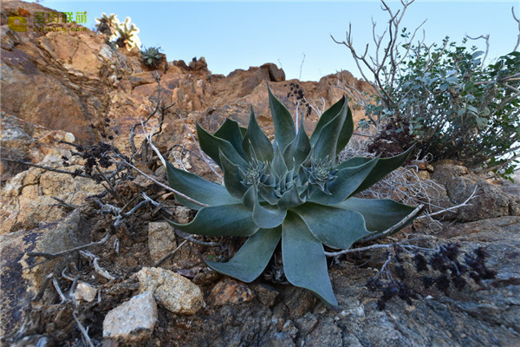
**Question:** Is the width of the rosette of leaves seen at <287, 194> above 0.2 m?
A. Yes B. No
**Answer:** A.

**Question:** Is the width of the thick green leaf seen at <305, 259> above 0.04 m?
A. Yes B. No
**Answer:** A.

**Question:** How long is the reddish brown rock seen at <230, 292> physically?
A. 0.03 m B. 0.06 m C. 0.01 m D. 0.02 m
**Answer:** B.

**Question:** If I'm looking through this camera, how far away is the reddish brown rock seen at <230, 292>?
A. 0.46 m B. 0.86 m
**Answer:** A.

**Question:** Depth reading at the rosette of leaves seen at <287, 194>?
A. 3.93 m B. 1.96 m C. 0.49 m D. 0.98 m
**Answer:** C.

